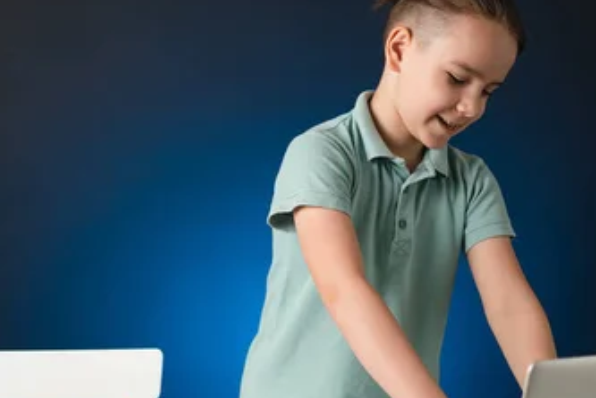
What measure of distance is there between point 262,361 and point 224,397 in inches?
29.9

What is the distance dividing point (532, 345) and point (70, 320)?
1.09 meters

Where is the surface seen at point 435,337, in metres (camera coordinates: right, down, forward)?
(0.19, 0.19, 1.74)

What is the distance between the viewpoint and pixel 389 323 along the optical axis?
140 cm

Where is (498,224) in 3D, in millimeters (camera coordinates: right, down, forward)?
(265, 34, 1705)

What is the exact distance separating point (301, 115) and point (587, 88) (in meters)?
0.55

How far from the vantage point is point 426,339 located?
1724mm

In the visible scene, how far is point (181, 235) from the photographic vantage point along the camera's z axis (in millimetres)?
2441

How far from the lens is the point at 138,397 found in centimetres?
181

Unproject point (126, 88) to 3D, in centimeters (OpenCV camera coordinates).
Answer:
(-33, -21, 244)

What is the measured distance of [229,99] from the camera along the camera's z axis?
8.07ft

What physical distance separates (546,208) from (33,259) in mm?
984

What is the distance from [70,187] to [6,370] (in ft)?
2.29

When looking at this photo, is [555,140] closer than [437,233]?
No

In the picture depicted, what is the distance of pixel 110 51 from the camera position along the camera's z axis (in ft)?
8.01

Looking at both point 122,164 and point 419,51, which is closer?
point 419,51

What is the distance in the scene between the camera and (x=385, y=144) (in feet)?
5.60

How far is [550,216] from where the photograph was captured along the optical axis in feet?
8.11

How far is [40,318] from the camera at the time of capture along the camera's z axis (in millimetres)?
2416

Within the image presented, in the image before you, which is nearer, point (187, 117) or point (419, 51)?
point (419, 51)

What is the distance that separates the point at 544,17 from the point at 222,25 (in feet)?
2.02
